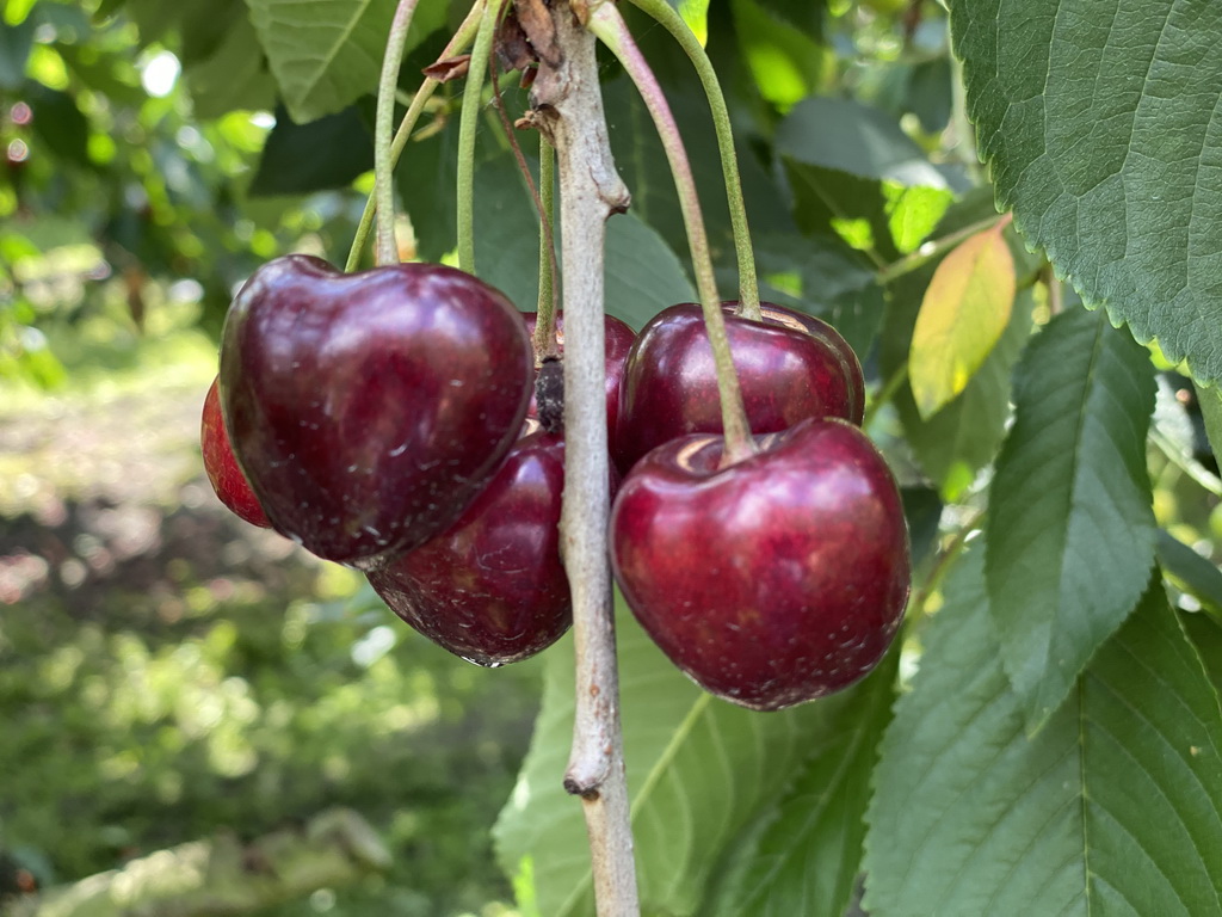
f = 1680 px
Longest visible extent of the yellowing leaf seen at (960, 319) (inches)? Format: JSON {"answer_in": 1}
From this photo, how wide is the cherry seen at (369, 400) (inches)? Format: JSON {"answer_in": 1}
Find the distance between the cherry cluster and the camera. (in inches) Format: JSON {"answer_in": 6}
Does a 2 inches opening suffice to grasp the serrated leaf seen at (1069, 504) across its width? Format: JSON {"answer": true}
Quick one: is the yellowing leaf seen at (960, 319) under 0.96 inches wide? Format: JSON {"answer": true}
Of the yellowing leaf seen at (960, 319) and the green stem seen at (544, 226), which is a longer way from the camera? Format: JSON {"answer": "yellowing leaf"}
